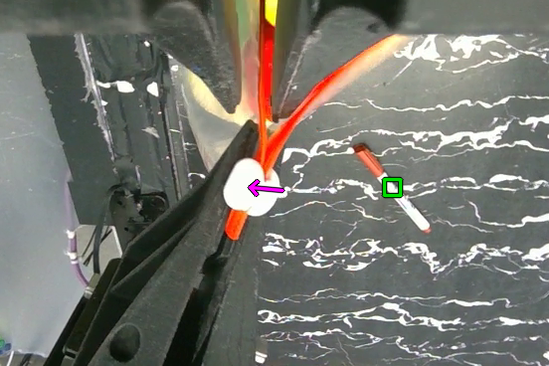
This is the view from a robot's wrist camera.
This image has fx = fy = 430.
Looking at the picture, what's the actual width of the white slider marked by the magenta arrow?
1.7 cm
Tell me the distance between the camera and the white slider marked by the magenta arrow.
13.3 cm
